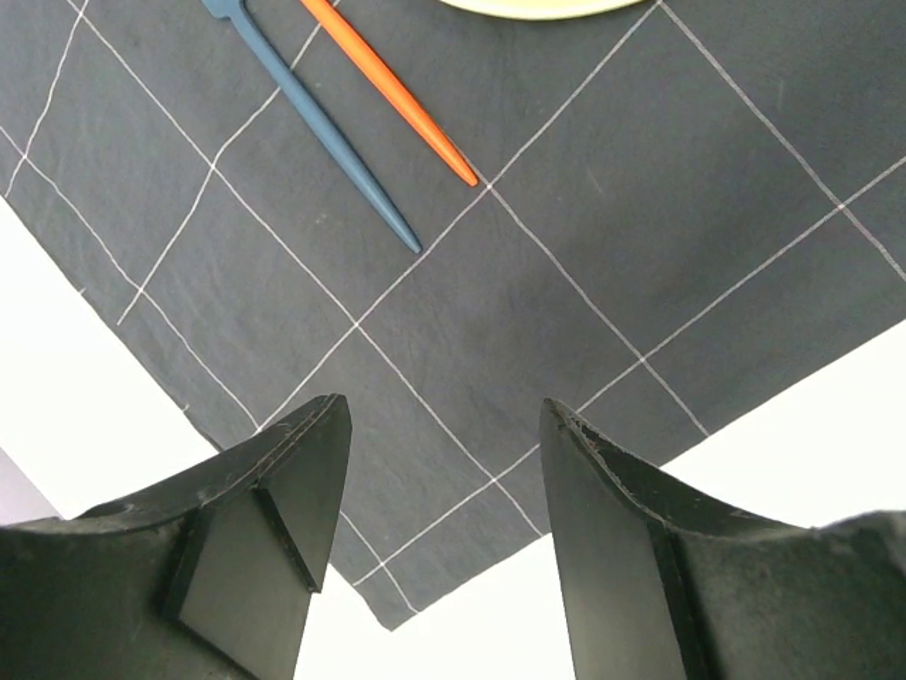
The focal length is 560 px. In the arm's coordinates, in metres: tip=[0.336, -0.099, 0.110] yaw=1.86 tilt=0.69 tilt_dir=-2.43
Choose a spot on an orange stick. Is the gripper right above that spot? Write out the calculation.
Orange stick: at (334, 24)
Going straight down, the gripper lands at: (521, 327)
Error right in the image ≈ -0.080 m
Error up in the image ≈ 0.120 m
Image right, in the arm's axes = (cos(yaw), sin(yaw)) = (cos(1.86), sin(1.86)) = (-0.285, 0.958)
Image up, in the arm's axes = (-sin(yaw), cos(yaw)) = (-0.958, -0.285)
Move = error right × image right + error up × image up = -0.080 × (-0.285, 0.958) + 0.120 × (-0.958, -0.285) = (-0.092, -0.111) m
Goal = tip + move = (0.336, -0.099) + (-0.092, -0.111) = (0.244, -0.210) m
Distance to move = √((-0.092)² + (-0.111)²) = 0.144 m
Lined up (within 0.02 m)? 0.144 ≥ 0.02, so no
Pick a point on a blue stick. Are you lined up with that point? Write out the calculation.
Blue stick: at (265, 53)
Going straight down, the gripper lands at: (521, 327)
Error right in the image ≈ -0.114 m
Error up in the image ≈ 0.112 m
Image right, in the arm's axes = (cos(yaw), sin(yaw)) = (cos(1.86), sin(1.86)) = (-0.285, 0.958)
Image up, in the arm's axes = (-sin(yaw), cos(yaw)) = (-0.958, -0.285)
Move = error right × image right + error up × image up = -0.114 × (-0.285, 0.958) + 0.112 × (-0.958, -0.285) = (-0.075, -0.141) m
Goal = tip + move = (0.336, -0.099) + (-0.075, -0.141) = (0.261, -0.240) m
Distance to move = √((-0.075)² + (-0.141)²) = 0.160 m
Lined up (within 0.02 m)? 0.160 ≥ 0.02, so no
